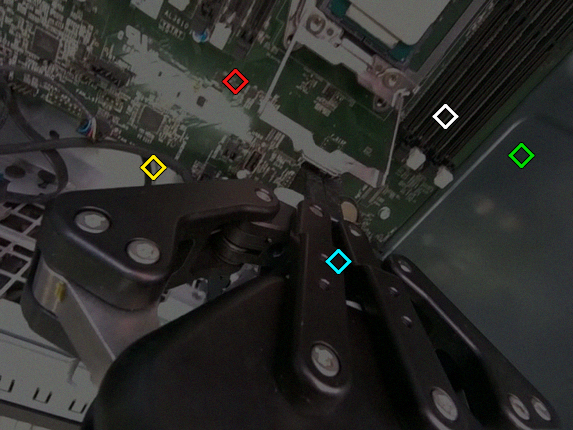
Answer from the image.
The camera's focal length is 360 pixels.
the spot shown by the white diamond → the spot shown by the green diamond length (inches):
1.6
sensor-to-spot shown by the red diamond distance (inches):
7.2
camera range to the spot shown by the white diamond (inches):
7.4
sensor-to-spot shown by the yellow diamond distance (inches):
8.7
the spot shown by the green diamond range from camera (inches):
6.8
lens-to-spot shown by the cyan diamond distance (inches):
3.8
